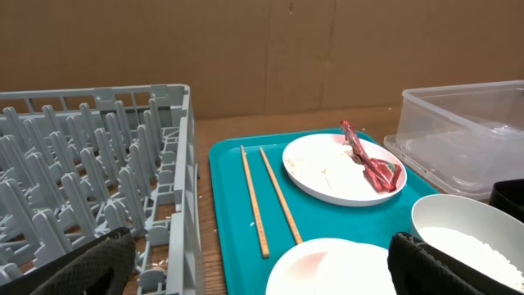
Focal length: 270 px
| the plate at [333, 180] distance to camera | 0.40 meters |
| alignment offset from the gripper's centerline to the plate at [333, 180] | right 0.11 meters / down 0.15 meters |
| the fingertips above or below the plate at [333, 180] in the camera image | below |
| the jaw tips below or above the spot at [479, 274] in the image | above |
